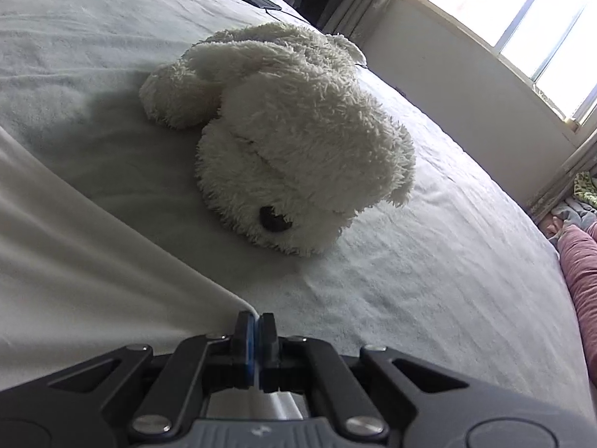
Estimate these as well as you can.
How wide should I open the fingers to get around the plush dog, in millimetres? Approx. 121mm.
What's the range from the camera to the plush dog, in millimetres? Approx. 194mm.
